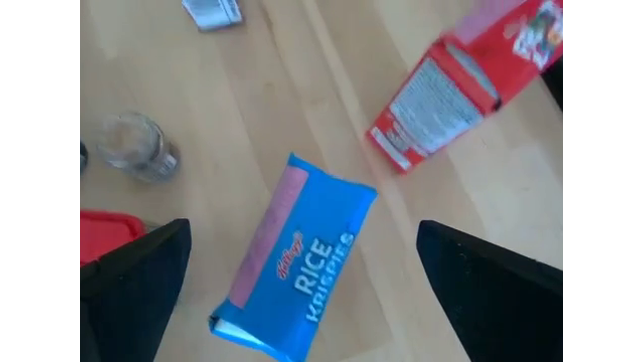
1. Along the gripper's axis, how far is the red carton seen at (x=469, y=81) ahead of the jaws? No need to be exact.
0.05 meters
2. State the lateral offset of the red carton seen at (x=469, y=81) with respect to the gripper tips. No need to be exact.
right 0.07 meters
